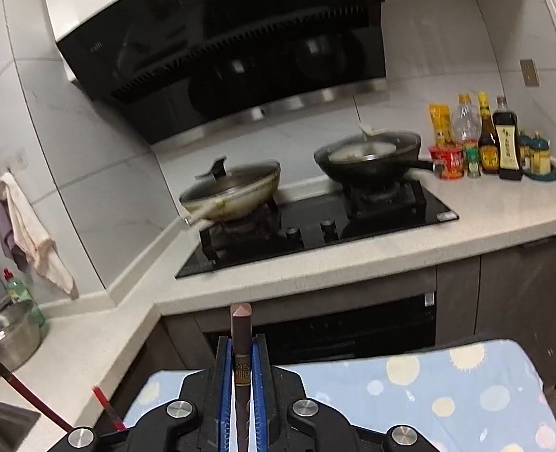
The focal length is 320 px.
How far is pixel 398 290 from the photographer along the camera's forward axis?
678mm

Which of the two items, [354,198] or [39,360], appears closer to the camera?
[39,360]

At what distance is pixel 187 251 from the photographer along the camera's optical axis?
39.80 inches

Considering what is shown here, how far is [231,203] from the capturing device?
846 millimetres

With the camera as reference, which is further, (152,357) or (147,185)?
(147,185)

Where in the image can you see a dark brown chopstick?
[241,385]

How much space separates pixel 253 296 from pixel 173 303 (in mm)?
202

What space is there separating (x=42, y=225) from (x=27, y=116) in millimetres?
303

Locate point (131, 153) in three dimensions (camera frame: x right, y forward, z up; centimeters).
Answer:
(-51.3, 103.9, 27.1)

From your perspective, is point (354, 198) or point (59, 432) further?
point (354, 198)

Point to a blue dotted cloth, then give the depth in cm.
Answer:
[472,411], 31.7 cm

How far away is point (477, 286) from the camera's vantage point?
2.154ft

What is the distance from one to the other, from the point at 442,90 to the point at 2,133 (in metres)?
1.446

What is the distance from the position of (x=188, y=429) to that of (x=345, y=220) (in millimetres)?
830

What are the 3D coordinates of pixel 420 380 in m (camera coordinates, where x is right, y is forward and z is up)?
(0.215, 0.394, -0.215)

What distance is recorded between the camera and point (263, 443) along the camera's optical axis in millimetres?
62

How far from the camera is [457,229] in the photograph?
0.659m

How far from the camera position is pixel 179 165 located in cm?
122.2

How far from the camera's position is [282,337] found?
756 millimetres
